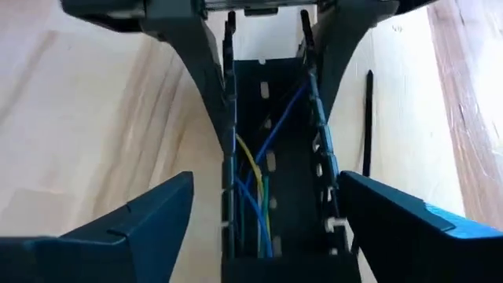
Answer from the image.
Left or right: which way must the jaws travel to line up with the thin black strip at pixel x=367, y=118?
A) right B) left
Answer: A) right
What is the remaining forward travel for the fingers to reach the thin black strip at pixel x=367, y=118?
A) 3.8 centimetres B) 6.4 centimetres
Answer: B) 6.4 centimetres
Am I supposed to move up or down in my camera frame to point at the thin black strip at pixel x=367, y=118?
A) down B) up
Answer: B) up
